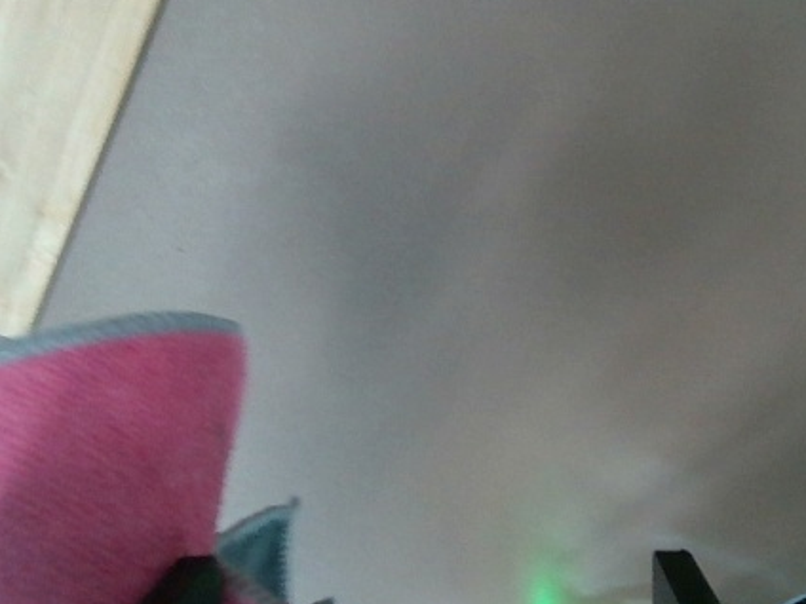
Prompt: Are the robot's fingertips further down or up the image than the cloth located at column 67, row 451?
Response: Down.

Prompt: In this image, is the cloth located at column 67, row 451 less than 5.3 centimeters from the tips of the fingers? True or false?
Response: False.

